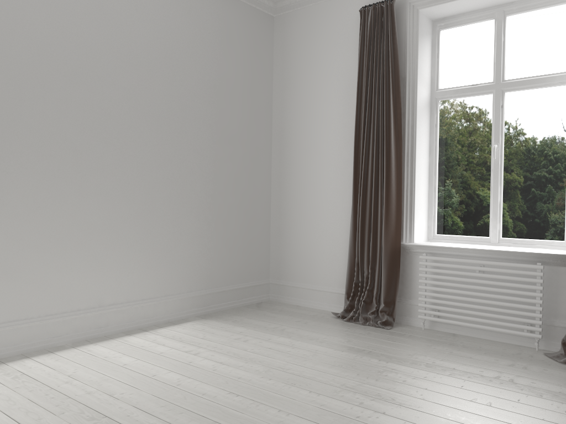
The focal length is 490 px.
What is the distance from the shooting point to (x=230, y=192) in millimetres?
4561

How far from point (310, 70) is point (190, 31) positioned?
120cm

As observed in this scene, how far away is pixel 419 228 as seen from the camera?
13.6 feet

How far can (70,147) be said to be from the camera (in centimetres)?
335

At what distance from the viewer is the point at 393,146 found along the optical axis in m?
4.01

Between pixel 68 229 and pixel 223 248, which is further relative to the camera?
pixel 223 248

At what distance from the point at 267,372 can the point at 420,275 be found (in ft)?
5.36

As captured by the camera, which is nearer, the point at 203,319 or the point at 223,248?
the point at 203,319

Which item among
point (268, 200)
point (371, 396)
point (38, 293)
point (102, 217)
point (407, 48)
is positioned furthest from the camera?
point (268, 200)

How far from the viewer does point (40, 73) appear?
319 cm

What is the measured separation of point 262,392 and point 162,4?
3.06 metres

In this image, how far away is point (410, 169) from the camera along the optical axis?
408cm

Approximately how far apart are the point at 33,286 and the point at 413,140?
3043mm

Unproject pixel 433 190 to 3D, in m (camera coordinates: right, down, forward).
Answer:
(1.31, -0.19, 4.27)

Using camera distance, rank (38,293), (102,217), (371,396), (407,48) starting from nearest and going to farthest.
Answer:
(371,396) < (38,293) < (102,217) < (407,48)

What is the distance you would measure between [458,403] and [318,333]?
55.8 inches

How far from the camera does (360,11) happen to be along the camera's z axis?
4.26 meters

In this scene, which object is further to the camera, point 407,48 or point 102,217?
point 407,48

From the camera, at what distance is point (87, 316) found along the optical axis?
11.4ft

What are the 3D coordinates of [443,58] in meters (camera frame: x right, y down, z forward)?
(1.39, -1.33, 4.25)

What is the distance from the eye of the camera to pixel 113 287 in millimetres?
3635

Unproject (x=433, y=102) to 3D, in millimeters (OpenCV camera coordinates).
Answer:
(1311, -950, 4265)

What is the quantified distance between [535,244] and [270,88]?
9.26ft
